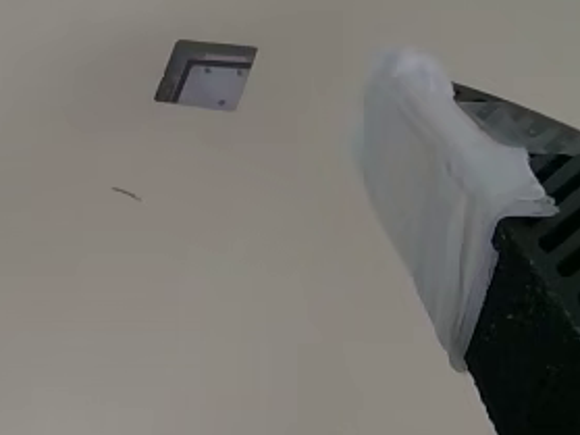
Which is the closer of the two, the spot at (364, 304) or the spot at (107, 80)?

spot at (364, 304)

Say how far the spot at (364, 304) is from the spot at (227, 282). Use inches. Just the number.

3.1

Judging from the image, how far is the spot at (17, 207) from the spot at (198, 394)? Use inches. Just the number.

7.2

